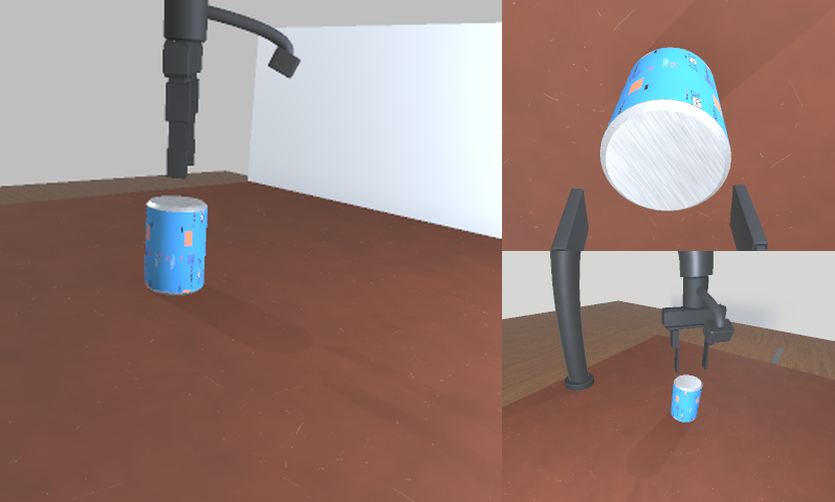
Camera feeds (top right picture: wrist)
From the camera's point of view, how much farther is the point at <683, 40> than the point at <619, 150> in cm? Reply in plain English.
8 centimetres farther.
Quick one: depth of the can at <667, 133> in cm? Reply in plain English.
18 centimetres.
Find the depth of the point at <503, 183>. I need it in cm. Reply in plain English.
About 34 centimetres from the camera.
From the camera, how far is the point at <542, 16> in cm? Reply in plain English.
26 centimetres from the camera.
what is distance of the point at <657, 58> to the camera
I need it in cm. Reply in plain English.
Its depth is about 24 centimetres.
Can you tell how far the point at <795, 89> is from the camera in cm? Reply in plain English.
28 centimetres or so.
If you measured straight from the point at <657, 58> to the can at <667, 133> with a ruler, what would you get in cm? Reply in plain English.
Approximately 8 centimetres.
